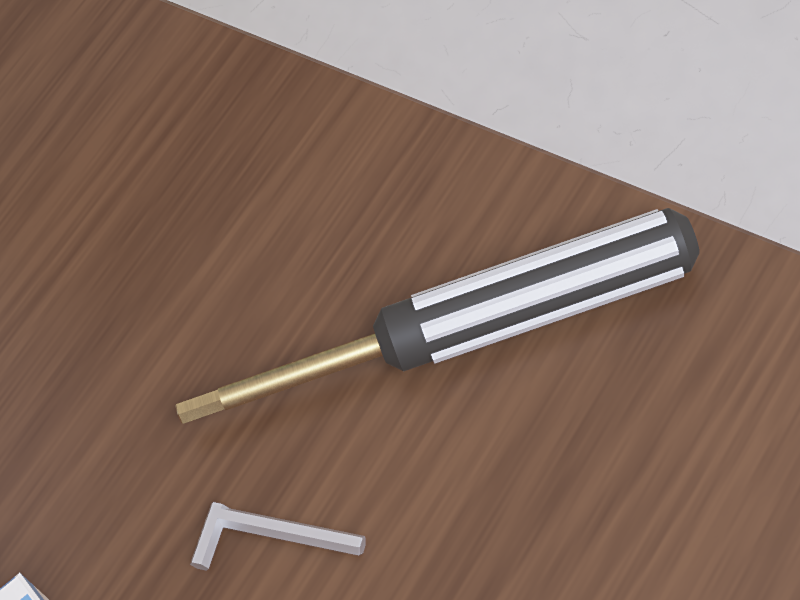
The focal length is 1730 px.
> Point column 589, row 158: less than 0.56 meters from camera? Return a boolean.
false
> Report the depth value at point column 382, row 337. Tell me briefly.
Roughly 0.371 meters.
> Guess how far point column 619, row 125 is from the lens. Tell me briefly.
1.133 meters.
> Give me the range from the camera to the screwdriver at column 492, row 305. Tell me briefly.
About 0.368 meters from the camera.
> How far into the scene is the hex key at column 269, row 529, counting from the camera? Tell me briefly.
0.365 meters, roughly.
